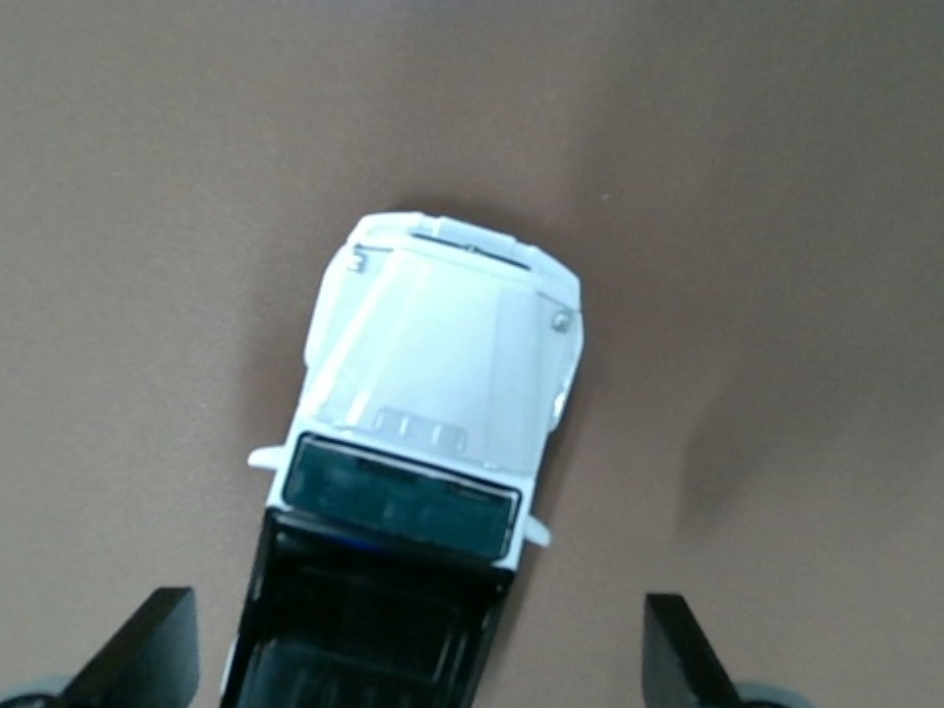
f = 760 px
### What is the up/down distance the TCP must travel in the tool frame to align with the white jeep toy @ 417,508?
(A) up: 3.2 cm
(B) down: 3.2 cm
(A) up: 3.2 cm

